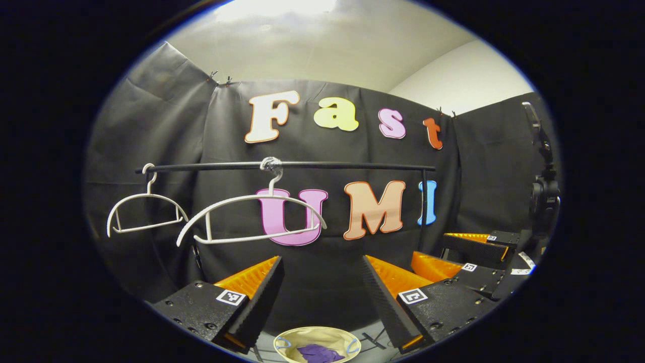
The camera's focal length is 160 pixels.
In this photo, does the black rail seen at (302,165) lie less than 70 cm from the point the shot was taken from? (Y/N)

Y

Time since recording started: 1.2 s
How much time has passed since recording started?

1.2 seconds have passed since recording started.

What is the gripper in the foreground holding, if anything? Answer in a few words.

Nothing, it's empty

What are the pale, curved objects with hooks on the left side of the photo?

They are clothes hangers.

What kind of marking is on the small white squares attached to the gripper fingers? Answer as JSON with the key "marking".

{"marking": "black and white square fiducial tag"}

